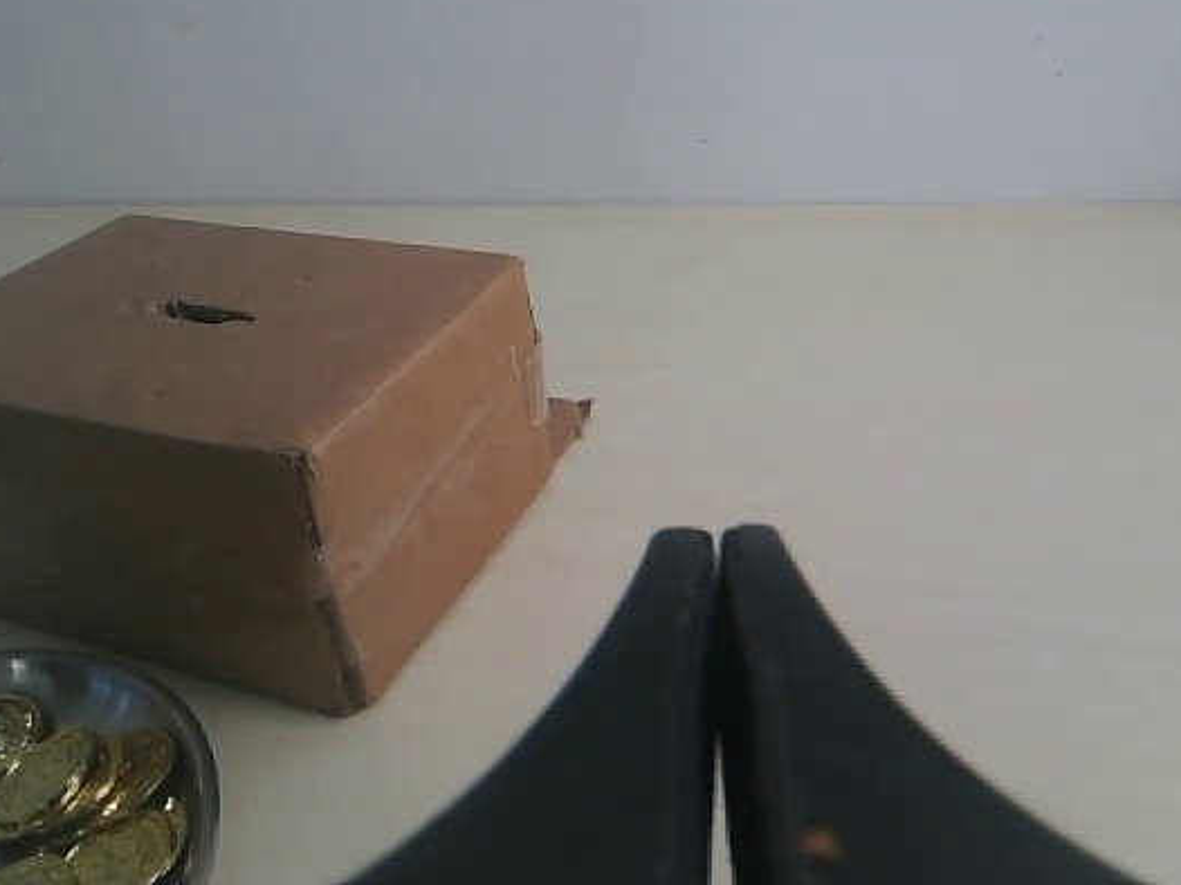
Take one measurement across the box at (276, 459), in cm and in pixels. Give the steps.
Actual size ≈ 17.6 cm
Edges: (253, 689), (300, 233)
Size in pixels = √((300 − 253)² + (689 − 233)²) = 458 px
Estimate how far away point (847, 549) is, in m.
0.43
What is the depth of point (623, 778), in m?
0.07
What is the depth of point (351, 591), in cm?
35.5
